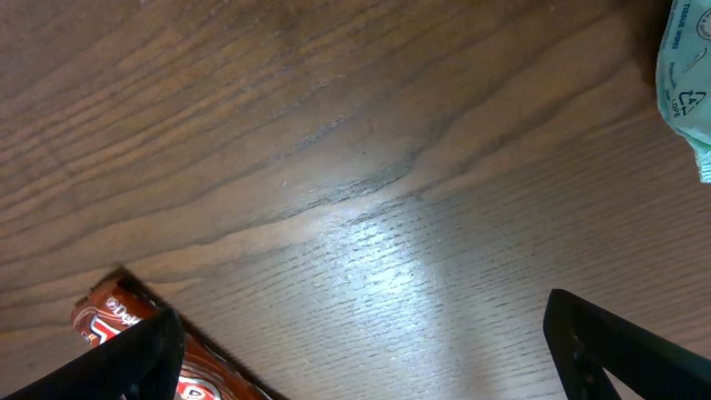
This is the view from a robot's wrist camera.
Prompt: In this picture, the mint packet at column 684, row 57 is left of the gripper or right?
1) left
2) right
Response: 2

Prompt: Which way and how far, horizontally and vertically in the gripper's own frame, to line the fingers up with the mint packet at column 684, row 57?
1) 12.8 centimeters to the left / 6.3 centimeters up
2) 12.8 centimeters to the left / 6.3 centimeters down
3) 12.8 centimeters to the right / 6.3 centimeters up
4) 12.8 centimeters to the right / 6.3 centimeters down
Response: 3

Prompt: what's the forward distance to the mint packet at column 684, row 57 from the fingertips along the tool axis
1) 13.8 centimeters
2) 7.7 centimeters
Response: 2

